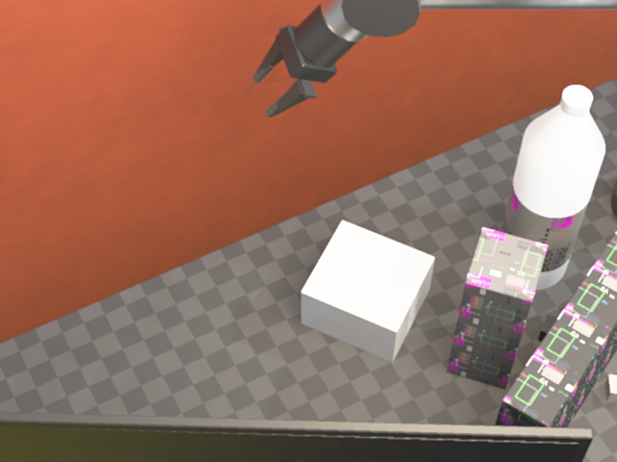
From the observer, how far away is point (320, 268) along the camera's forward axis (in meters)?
1.441

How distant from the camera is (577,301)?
127.4 cm

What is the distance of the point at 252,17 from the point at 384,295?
1.638 feet

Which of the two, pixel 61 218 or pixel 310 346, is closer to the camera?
pixel 310 346

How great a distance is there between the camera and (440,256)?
1.539 meters

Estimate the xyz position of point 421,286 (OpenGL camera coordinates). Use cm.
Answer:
(13.1, -6.4, -144.1)

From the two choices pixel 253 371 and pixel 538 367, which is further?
pixel 253 371

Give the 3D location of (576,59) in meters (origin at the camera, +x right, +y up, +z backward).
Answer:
(0.481, 0.308, -2.225)

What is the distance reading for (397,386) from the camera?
1.438m

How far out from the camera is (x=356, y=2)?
4.304ft

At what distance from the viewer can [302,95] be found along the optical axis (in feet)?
4.675

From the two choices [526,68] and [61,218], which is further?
[526,68]

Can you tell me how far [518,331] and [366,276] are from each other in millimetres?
199

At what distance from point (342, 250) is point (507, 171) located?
28.8 cm

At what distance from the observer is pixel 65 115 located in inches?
66.12

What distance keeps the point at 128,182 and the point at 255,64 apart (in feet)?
0.871

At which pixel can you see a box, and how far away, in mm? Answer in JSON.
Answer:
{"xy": [366, 290], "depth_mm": 1425}

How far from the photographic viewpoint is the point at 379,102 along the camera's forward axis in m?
2.024
